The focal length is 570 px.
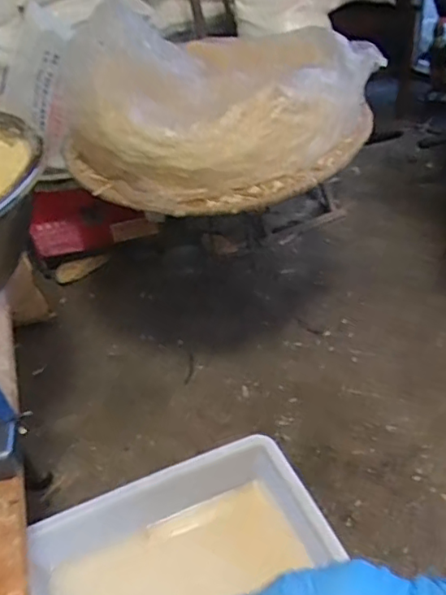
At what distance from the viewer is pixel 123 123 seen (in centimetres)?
102.6

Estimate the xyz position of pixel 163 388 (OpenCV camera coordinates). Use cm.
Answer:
(-15.3, 23.6, 146.0)

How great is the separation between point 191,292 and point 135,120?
0.853m

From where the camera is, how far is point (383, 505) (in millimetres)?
1133

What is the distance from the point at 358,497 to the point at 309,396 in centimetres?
28.1

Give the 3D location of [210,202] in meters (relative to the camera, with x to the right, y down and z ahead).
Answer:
(-0.022, -0.168, 1.010)

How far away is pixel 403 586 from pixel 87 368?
126.4 cm

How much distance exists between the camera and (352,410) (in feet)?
4.318

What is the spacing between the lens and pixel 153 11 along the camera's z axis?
6.481ft

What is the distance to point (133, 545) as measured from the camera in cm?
73.1

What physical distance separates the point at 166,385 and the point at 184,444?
0.664 ft

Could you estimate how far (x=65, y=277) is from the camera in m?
1.891

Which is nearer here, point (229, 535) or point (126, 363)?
point (229, 535)

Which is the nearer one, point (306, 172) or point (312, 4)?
point (306, 172)

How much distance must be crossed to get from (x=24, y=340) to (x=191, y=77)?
871 mm

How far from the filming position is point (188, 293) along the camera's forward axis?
1.805 m

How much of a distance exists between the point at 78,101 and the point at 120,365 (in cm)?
70.5

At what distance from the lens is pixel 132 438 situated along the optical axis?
4.399 ft

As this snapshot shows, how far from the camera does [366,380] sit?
4.541ft

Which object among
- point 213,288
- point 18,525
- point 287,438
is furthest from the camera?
point 213,288

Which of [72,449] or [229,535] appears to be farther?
[72,449]

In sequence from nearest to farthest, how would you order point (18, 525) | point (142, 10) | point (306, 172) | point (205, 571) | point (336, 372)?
point (18, 525), point (205, 571), point (306, 172), point (336, 372), point (142, 10)

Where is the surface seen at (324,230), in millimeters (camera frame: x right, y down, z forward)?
(351, -232, 1979)
